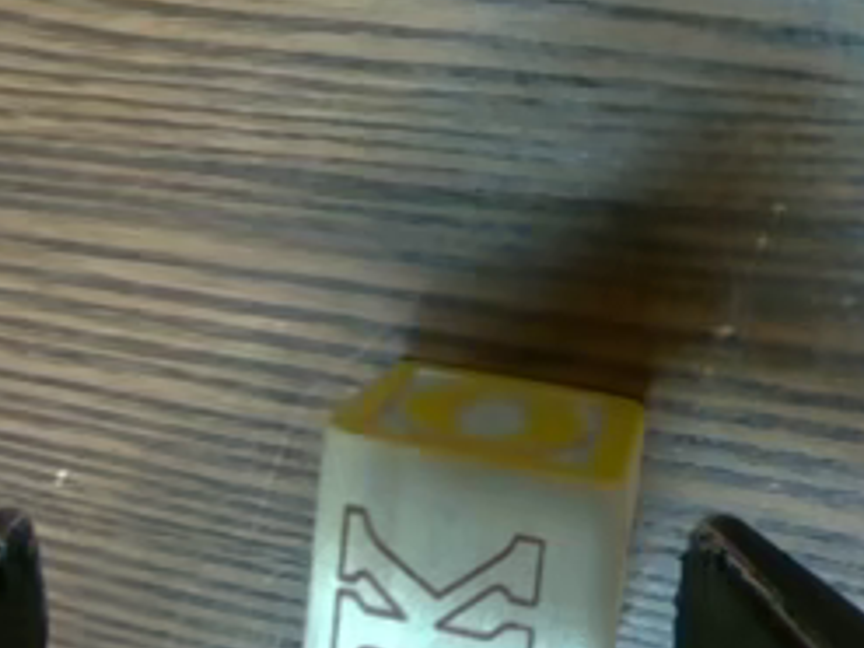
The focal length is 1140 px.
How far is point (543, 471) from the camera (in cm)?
10.7
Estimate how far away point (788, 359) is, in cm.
12.6
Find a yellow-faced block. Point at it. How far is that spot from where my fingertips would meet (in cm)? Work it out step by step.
Where the fingertips would meet: at (350, 581), depth ≈ 9.5 cm
Yellow-faced block: at (477, 481), depth ≈ 10.8 cm
Forward = object depth - fingertip depth = 10.8 - 9.5 = 1.3 cm
Right of the fingertips ≈ 1.2 cm
Down from the fingertips ≈ -0.5 cm
Straight-line distance = √(forward² + right² + down²) = √(1.3² + 1.2² + (-0.5)²) = 1.8 cm
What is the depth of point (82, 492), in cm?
15.5
